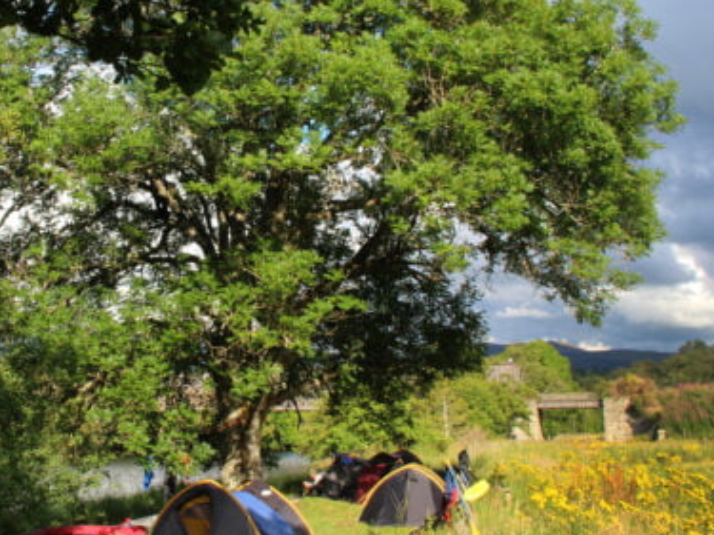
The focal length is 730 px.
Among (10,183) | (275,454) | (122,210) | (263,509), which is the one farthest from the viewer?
(275,454)

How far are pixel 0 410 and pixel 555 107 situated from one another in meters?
9.96

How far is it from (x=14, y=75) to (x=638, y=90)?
12.0 meters

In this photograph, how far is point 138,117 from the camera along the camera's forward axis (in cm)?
1315

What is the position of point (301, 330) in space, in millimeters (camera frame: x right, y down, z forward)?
(-997, 1113, 13097)

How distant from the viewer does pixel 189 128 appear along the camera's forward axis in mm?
13222

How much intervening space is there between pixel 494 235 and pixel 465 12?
451cm

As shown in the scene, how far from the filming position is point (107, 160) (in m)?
12.7

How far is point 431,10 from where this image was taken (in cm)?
1445

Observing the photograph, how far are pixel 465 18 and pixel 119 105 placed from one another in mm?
7178

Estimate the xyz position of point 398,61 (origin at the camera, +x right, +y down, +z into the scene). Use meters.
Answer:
(0.78, -3.89, 13.82)

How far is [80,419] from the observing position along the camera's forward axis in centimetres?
1371

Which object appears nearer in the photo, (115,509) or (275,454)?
(115,509)

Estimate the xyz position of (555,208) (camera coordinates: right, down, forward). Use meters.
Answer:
(3.84, -1.17, 14.80)

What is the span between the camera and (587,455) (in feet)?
43.2

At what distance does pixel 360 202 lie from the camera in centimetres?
1560

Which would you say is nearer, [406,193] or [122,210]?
[406,193]

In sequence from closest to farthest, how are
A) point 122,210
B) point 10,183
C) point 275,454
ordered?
1. point 10,183
2. point 122,210
3. point 275,454

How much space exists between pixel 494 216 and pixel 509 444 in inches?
533

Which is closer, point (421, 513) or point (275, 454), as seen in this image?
point (421, 513)

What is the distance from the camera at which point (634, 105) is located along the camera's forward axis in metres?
14.3

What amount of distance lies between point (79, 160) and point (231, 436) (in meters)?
6.98

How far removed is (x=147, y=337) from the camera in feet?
43.8
